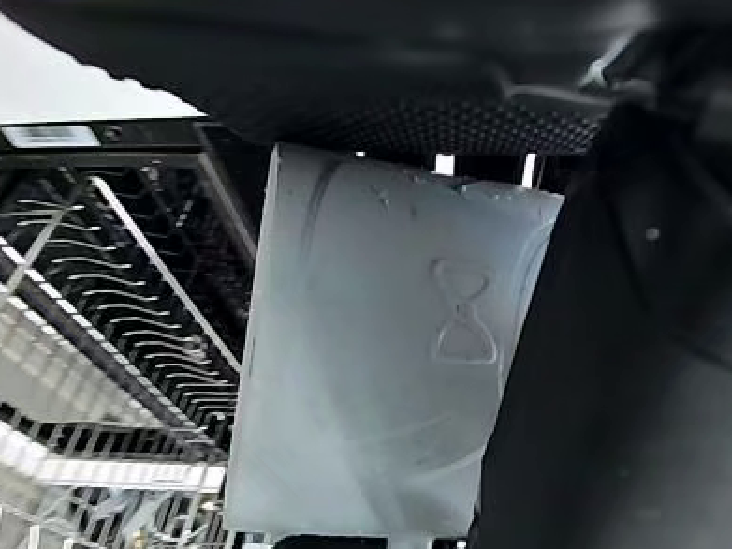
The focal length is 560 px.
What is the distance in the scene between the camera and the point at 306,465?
9.3 cm

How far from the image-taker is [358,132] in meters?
0.077

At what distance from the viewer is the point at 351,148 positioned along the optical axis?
0.086 metres

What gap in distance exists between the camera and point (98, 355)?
63.8 centimetres

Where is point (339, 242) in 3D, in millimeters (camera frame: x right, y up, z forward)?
(-4, 5, 88)

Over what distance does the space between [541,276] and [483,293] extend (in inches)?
1.11

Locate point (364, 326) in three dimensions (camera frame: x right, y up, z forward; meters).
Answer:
(0.000, -0.008, 0.087)

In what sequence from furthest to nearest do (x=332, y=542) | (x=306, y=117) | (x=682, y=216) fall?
1. (x=332, y=542)
2. (x=306, y=117)
3. (x=682, y=216)

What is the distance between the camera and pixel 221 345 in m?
0.621

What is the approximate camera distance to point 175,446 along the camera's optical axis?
813 millimetres

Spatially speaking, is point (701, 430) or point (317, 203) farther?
point (317, 203)

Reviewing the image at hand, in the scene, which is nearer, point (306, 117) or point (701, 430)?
point (701, 430)

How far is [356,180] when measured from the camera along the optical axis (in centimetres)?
8.9

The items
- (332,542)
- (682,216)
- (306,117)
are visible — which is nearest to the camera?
(682,216)

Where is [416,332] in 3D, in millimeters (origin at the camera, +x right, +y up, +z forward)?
(8, -9, 87)

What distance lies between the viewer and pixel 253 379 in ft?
0.301

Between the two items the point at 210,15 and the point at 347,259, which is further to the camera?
the point at 347,259

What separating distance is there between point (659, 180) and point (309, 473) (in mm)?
71

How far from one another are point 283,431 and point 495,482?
0.041 meters

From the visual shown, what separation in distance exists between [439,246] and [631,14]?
48mm

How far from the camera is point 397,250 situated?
0.088 meters

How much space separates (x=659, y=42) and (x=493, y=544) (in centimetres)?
5.4
